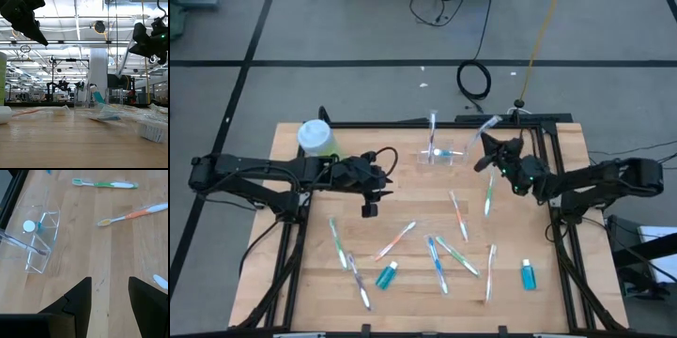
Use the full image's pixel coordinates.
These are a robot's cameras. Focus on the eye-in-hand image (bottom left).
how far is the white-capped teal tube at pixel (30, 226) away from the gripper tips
About 23.8 cm from the white-capped teal tube at pixel (30, 226).

